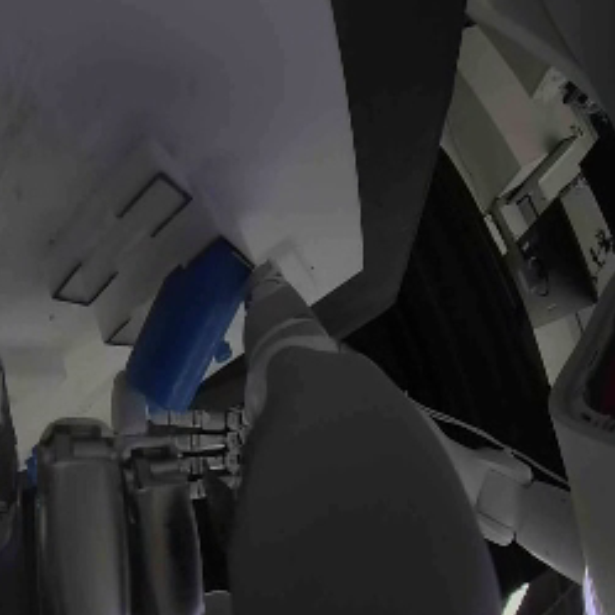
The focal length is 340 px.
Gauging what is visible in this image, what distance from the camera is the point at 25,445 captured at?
18.8 centimetres

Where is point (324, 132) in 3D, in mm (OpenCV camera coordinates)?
(10, -63, 148)

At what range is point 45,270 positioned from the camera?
100 mm

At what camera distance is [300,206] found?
7.27 inches

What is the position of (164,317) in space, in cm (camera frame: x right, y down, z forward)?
(-5.4, 0.2, 12.0)

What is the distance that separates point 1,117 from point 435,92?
0.641ft

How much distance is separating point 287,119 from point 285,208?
0.170 feet

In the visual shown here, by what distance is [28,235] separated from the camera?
0.084 m

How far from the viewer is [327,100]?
13.3 centimetres

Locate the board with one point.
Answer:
[18, 35]

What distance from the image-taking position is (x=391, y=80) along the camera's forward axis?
147mm

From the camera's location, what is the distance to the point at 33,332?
0.382ft

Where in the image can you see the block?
(193, 319)

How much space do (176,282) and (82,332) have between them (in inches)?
2.70

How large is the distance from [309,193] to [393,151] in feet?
0.203

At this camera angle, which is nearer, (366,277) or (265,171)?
(265,171)

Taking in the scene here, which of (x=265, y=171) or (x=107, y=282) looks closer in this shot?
(x=107, y=282)

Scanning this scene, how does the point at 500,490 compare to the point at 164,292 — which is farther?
the point at 500,490

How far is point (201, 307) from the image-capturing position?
0.123 metres
